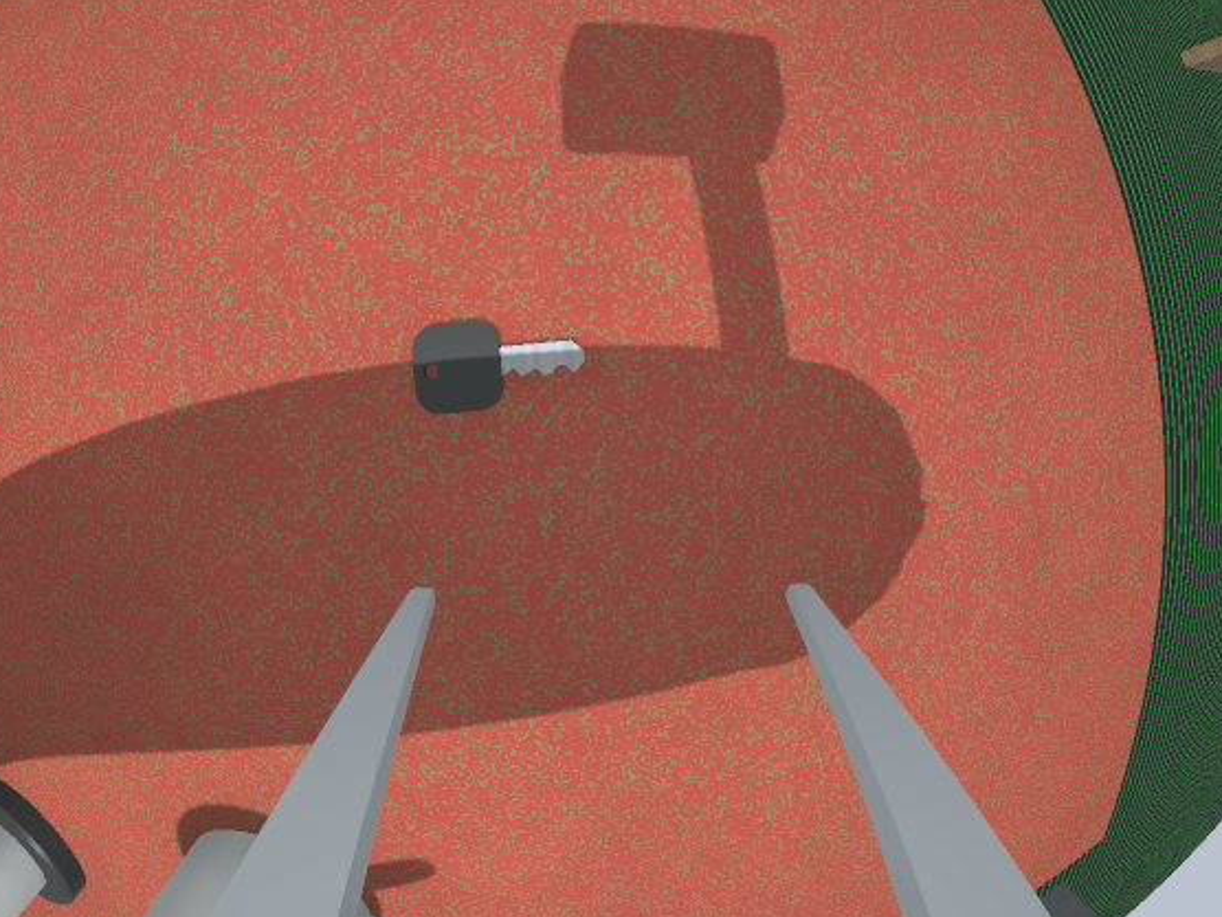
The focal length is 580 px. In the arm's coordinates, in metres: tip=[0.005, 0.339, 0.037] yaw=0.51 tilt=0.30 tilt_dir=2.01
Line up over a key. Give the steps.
Key: pixel (478, 366)
Where the gripper would land: (606, 561)
Gap right in the image ≈ -0.034 m
Gap up in the image ≈ 0.052 m
Image right, in the arm's axes = (cos(yaw), sin(yaw)) = (cos(0.51), sin(0.51)) = (0.873, 0.488)
Image up, in the arm's axes = (-sin(yaw), cos(yaw)) = (-0.488, 0.873)
Move = gap right * image right + gap up * image up = -0.034 * (0.873, 0.488) + 0.052 * (-0.488, 0.873) = (-0.055, 0.029) m
Goal = tip + move = (0.005, 0.339) + (-0.055, 0.029) = (-0.050, 0.368) m
Distance to move = sqrt((-0.055)^2 + 0.029^2) = 0.062 m
Lined up to begin with (within 0.02 m)? 0.062 >= 0.02, so no
